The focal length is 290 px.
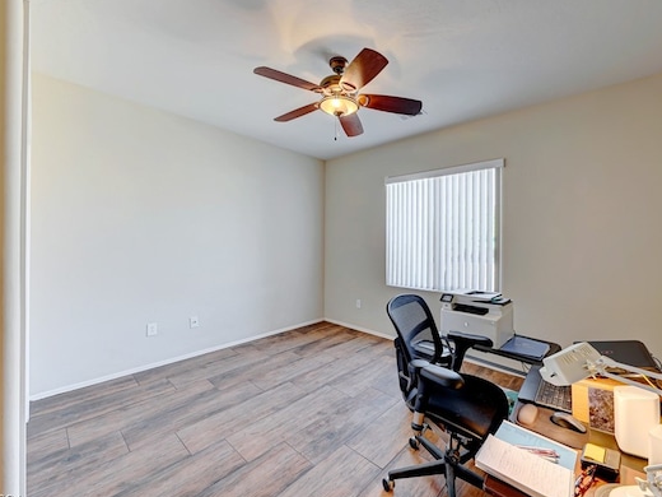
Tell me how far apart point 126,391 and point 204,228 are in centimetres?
164

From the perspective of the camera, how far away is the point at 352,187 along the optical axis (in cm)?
414

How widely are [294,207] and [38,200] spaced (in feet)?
8.03

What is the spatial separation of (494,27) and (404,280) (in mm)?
2646

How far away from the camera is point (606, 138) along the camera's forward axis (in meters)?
2.10

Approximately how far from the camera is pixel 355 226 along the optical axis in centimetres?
411

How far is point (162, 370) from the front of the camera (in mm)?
3023

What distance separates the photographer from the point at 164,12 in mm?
1684

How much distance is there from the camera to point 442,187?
318 centimetres

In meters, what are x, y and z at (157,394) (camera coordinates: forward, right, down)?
(2.58, -1.43, 1.22)

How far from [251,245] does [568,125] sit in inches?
139

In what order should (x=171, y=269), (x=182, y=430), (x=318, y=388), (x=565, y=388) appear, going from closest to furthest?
(x=565, y=388)
(x=182, y=430)
(x=318, y=388)
(x=171, y=269)

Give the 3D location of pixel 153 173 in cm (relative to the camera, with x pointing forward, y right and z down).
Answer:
(301, -172, -74)

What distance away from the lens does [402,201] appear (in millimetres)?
3583

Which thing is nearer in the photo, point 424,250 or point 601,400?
point 601,400

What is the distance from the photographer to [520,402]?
1168mm

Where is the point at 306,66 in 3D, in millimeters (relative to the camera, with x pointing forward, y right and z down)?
(2096, -163, -1325)

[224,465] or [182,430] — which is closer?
[224,465]

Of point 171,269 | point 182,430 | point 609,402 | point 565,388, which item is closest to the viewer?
point 609,402

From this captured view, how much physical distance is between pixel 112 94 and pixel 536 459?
3.75 meters

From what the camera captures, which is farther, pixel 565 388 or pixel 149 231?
pixel 149 231

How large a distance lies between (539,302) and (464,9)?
2393 mm

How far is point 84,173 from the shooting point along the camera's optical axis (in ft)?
8.74
